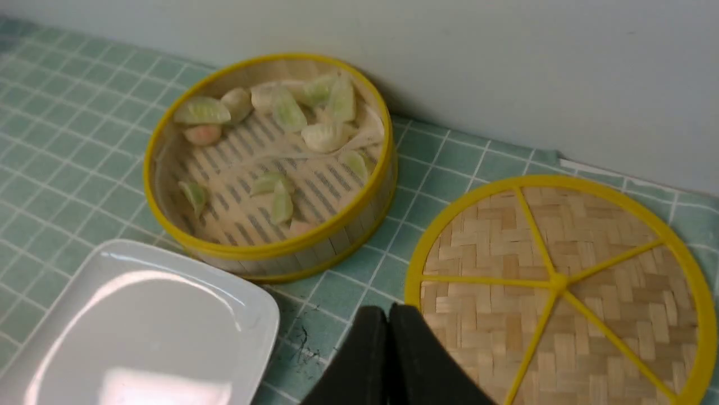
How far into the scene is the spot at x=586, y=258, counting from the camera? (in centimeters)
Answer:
45.5 cm
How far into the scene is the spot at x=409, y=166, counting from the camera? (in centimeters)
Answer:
57.8 cm
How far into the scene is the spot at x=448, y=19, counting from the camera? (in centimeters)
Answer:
48.3 cm
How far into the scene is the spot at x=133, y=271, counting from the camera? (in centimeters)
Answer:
54.5 cm
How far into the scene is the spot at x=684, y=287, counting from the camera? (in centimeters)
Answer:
44.5 cm
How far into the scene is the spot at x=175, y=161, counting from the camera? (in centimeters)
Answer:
56.8 cm
